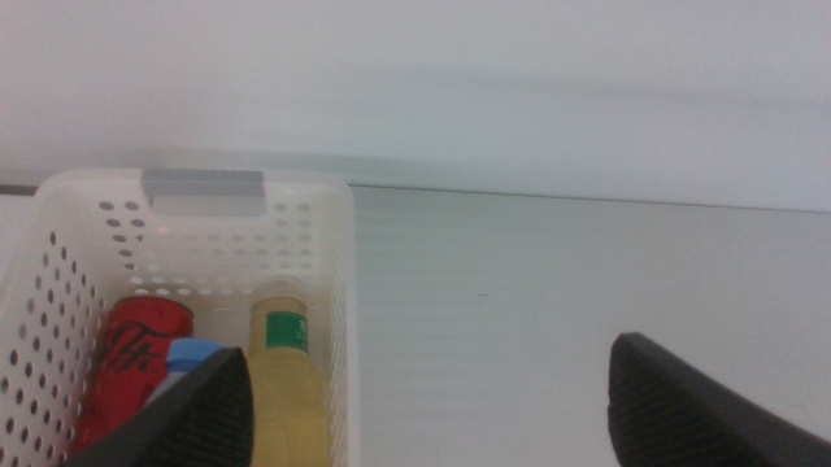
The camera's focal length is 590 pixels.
Lateral offset direction of the yellow tea bottle @ column 288, row 395 relative to the TCP: left or right?
Options: right | left

left

Lateral offset direction of the red cola can @ column 136, row 353 relative to the TCP: left or right?
Options: right | left

left

Would the hand remain short of the red cola can @ column 136, row 353 following a 11 centimeters forward move along its axis?
Options: Yes | No

Yes

From what the wrist cam shows, up or down to be dead-on the yellow tea bottle @ column 288, row 395?
Options: up | down

down

Still short of the yellow tea bottle @ column 288, row 395 after the jaws advance 40 centimeters straight ahead?
Options: No | Yes

No

